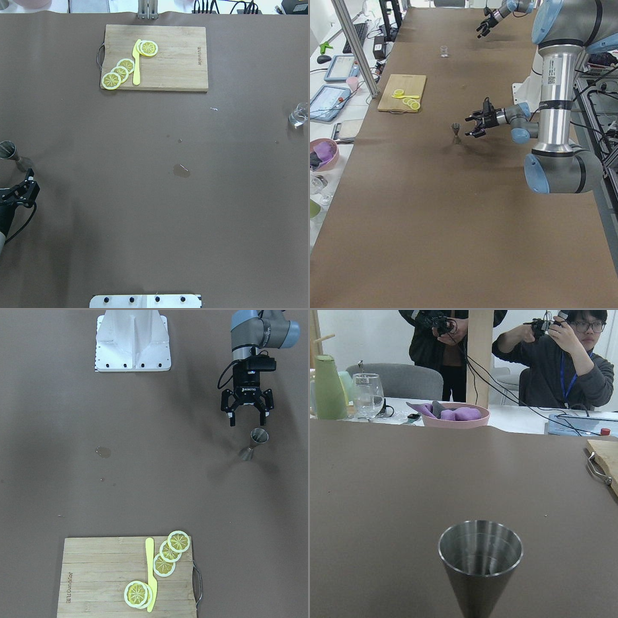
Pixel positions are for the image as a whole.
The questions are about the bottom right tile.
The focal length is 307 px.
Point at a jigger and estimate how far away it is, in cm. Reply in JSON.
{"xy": [480, 563], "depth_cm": 19.6}
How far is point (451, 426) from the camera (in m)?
0.791
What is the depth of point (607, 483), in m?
0.498
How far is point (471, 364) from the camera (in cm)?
121.1
